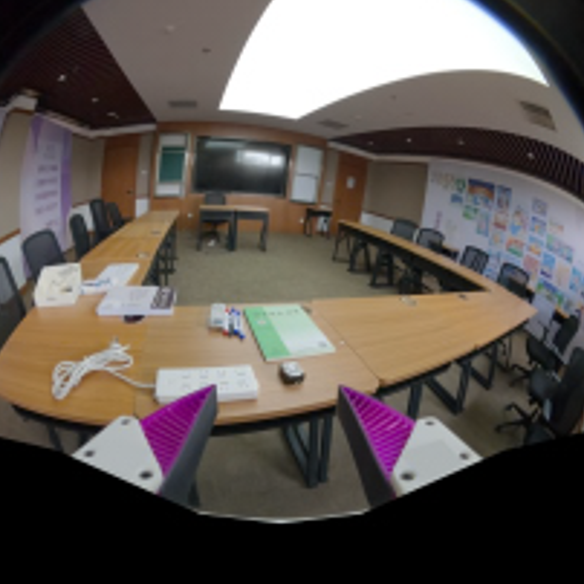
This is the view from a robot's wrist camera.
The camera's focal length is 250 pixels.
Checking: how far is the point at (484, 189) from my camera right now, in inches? 131.3 inches
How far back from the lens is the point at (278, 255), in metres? 4.338 metres
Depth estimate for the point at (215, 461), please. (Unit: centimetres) 97.8 centimetres
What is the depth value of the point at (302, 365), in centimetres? 64.0 centimetres
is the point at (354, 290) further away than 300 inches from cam no
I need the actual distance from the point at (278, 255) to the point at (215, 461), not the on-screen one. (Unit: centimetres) 365.9 centimetres
